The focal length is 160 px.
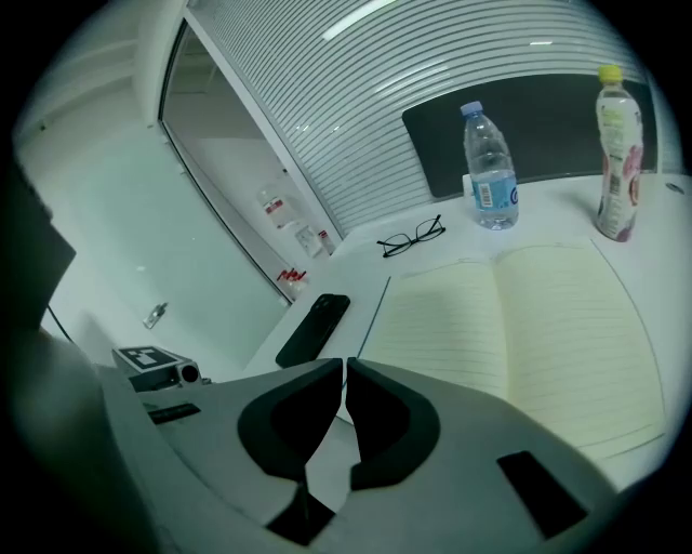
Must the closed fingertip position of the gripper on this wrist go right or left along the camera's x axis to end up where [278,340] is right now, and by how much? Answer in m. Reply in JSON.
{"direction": "left", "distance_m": 0.124}

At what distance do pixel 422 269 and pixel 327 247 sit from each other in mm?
1801

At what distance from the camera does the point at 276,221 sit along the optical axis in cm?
158.3

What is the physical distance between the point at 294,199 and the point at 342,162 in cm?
166.7

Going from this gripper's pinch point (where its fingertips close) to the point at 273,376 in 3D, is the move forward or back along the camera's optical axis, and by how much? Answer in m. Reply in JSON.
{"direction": "back", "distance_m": 0.030}

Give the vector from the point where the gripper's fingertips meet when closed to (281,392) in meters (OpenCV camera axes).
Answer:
(-0.023, -0.002, -0.045)

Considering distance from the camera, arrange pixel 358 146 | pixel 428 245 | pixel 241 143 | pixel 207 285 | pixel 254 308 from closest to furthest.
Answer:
pixel 428 245 → pixel 358 146 → pixel 207 285 → pixel 254 308 → pixel 241 143

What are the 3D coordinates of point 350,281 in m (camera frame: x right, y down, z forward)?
(0.006, 0.008, 0.315)

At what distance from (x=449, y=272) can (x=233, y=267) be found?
1371 millimetres

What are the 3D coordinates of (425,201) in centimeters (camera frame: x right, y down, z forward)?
(22.8, -22.2, 42.8)

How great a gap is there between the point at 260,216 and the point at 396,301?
177.4 centimetres

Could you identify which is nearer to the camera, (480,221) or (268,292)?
(480,221)

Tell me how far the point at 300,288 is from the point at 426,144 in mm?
1291

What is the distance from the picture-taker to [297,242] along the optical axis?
1.611 meters

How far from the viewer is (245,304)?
116.4 cm

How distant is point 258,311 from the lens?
123.7 cm

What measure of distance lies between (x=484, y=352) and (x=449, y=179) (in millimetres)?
404

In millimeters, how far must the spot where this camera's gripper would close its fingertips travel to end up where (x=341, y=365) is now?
8

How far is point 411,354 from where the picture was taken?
0.495ft

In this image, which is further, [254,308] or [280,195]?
[280,195]

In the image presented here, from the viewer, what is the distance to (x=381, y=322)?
20.3 centimetres

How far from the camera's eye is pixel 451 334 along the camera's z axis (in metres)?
0.143

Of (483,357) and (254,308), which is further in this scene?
(254,308)

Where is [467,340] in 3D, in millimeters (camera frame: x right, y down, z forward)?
(114, 60, 129)

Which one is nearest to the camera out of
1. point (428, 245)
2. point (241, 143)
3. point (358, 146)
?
point (428, 245)

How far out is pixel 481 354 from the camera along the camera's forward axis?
0.369ft

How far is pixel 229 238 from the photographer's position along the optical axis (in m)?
1.097
